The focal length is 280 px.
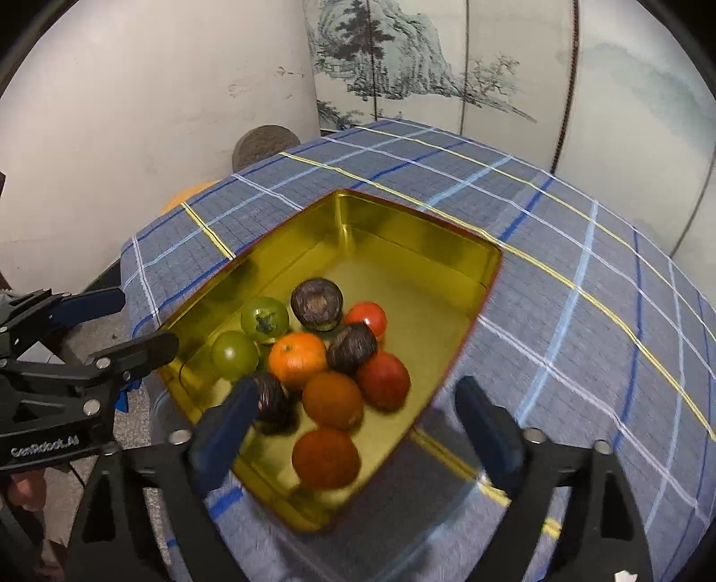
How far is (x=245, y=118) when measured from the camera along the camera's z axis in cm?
123.6

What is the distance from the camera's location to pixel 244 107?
118.7 centimetres

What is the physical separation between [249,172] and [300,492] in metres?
0.49

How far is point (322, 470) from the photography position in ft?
0.42

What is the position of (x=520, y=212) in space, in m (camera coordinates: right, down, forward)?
(0.226, -0.125, 0.315)

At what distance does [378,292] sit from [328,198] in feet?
0.35

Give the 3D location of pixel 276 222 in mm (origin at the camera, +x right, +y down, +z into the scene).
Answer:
(-98, -100, 319)

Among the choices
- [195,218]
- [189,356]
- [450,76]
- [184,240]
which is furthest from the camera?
[450,76]

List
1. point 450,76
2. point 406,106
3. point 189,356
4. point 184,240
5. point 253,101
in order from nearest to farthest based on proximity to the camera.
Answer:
point 189,356, point 184,240, point 450,76, point 406,106, point 253,101

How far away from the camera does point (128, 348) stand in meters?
0.09

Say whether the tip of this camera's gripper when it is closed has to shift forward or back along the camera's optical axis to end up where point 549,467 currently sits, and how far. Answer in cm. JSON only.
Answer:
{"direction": "back", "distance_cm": 8.1}

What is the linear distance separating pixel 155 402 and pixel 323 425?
0.15 metres

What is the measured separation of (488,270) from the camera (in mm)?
215

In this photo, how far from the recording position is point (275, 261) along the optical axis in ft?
0.80

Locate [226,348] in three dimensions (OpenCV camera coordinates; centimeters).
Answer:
(-8.9, 3.1, 17.3)

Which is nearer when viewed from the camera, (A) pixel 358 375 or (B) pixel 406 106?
(A) pixel 358 375

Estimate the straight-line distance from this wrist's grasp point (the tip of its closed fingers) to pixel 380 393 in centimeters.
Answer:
3.7

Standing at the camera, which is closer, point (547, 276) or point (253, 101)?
point (547, 276)

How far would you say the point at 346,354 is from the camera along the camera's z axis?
0.16m

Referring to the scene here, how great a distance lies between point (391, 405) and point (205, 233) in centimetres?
31.8

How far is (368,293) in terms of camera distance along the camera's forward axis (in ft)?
0.78

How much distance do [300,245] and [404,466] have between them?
0.21 m

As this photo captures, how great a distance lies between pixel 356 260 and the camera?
0.861ft

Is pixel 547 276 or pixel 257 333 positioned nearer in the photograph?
pixel 257 333

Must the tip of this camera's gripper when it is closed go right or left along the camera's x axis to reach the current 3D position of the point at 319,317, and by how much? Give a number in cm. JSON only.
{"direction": "left", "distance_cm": 2.8}

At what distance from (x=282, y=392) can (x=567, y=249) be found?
0.35m

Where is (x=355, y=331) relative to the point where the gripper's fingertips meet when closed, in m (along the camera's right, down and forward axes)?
(-0.001, -0.020, 0.036)
